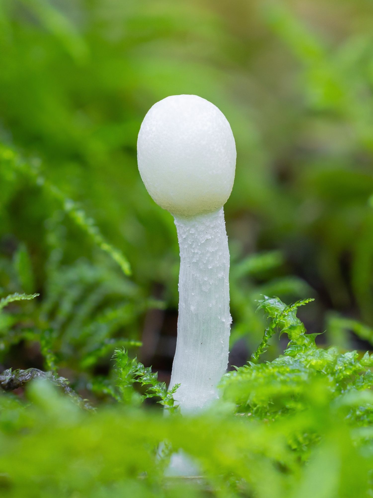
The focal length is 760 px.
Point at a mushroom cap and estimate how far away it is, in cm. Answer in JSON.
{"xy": [187, 155], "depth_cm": 9.2}
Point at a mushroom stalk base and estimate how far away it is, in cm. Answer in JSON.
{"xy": [201, 310], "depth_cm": 10.4}
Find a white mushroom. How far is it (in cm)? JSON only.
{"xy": [202, 234], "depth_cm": 10.1}
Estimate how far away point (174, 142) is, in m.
0.09
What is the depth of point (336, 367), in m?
0.10
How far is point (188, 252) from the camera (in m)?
0.10
